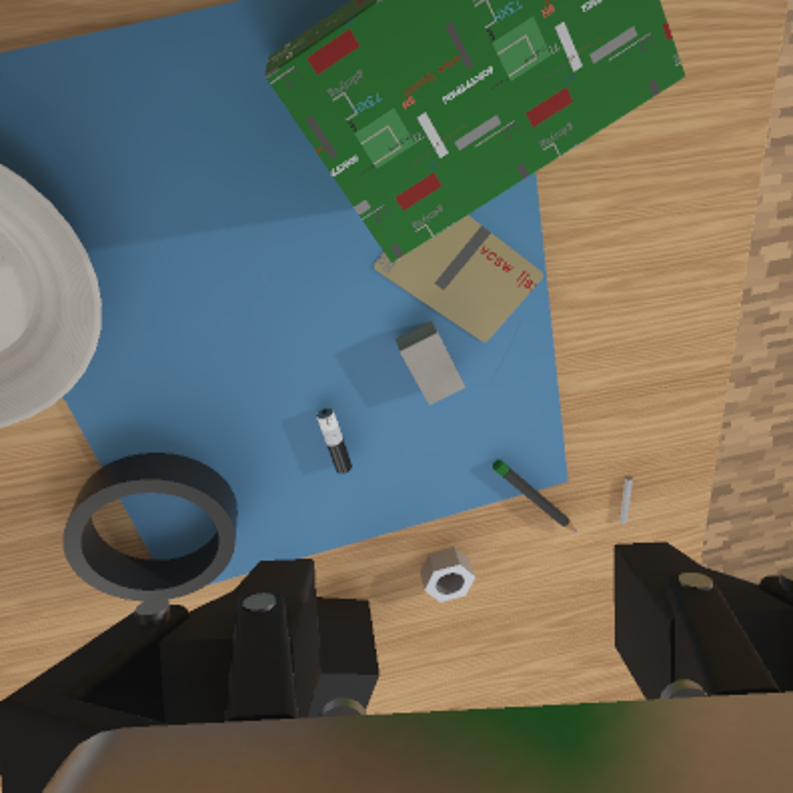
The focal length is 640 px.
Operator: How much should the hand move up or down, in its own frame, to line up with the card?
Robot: It's 5.4 centimetres up.
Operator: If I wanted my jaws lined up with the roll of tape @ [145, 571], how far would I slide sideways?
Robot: 17.0 centimetres left.
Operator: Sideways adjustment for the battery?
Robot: 4.9 centimetres left, roughly.
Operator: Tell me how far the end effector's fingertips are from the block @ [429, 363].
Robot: Distance is 25.5 centimetres.
